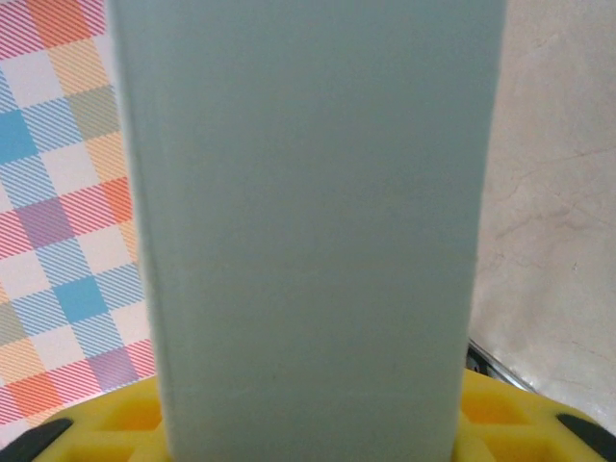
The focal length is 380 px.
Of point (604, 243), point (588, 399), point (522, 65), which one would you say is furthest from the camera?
point (588, 399)

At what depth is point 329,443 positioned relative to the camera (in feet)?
0.200

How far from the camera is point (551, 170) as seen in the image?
0.284m

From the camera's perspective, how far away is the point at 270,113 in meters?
0.052

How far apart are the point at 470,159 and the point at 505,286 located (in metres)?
0.392

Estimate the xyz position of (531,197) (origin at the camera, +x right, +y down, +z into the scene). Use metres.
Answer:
(0.190, -0.029, 0.313)

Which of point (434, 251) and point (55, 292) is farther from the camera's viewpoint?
point (55, 292)

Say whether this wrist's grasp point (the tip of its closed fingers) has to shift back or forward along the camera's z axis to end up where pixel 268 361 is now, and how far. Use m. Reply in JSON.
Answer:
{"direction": "back", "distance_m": 0.035}

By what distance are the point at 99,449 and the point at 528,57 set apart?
33.0cm

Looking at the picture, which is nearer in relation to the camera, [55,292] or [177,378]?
[177,378]

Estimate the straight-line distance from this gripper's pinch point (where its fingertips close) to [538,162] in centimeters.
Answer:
28.6

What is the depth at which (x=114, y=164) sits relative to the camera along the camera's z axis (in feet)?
2.443

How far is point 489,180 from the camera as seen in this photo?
361 mm

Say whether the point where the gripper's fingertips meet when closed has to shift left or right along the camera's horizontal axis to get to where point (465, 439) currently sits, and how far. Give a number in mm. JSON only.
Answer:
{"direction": "right", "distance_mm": 23}

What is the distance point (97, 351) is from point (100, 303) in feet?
0.336

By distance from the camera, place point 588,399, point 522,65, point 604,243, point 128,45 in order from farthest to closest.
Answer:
point 588,399, point 522,65, point 604,243, point 128,45

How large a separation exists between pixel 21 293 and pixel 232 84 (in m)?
0.872

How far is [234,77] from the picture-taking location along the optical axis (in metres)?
0.051

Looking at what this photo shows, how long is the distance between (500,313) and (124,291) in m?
0.693

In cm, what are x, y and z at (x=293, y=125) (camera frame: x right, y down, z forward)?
(-0.1, -1.5, 5.2)

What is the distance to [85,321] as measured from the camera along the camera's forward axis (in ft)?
2.502

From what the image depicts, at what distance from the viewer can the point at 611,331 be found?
0.275m

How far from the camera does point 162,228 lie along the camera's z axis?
55mm

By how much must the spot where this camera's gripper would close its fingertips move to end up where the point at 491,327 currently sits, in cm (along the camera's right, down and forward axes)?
(22.2, 7.9, 35.5)

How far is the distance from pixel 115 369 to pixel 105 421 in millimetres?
851

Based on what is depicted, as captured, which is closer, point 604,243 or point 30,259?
point 604,243

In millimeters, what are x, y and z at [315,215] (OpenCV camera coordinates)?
(2, -2, 54)
